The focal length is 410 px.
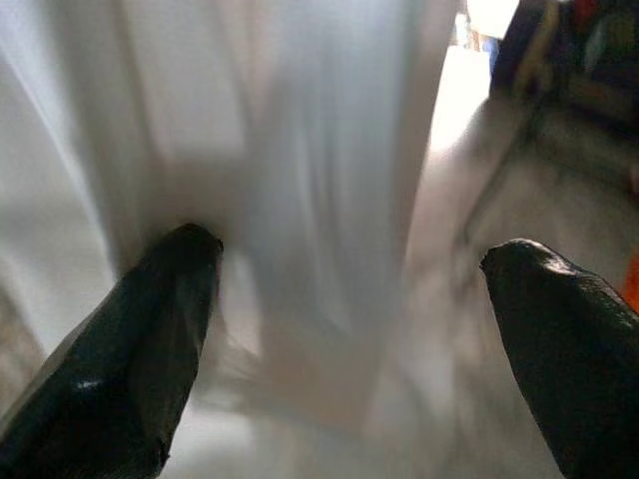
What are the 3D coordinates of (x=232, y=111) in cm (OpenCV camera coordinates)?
(-1.9, -2.6, 8.6)

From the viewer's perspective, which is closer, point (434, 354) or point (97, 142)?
point (97, 142)

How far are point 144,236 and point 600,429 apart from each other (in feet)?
0.286

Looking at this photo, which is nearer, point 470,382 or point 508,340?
point 508,340

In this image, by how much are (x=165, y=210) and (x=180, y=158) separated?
0.037 ft

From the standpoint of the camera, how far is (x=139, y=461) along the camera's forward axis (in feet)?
0.205

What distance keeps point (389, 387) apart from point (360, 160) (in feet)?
2.774

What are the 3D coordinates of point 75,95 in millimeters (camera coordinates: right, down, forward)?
(-42, -24, 70)

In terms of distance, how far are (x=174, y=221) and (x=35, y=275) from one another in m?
0.040

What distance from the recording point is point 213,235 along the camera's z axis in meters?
0.084

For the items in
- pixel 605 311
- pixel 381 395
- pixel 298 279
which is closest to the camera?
pixel 605 311

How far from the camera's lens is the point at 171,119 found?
81 millimetres

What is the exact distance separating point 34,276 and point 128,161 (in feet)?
0.137

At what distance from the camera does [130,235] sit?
3.28 inches

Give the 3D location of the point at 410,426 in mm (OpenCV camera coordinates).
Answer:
(187, 392, 826)

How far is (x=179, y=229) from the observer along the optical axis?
76mm

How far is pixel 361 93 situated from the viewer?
82mm

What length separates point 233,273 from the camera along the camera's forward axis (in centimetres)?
10.1

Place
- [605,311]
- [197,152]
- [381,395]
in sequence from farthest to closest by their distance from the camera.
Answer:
[381,395] → [197,152] → [605,311]

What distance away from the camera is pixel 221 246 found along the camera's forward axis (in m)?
0.081

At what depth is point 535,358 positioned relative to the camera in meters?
0.078

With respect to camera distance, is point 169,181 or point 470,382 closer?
point 169,181
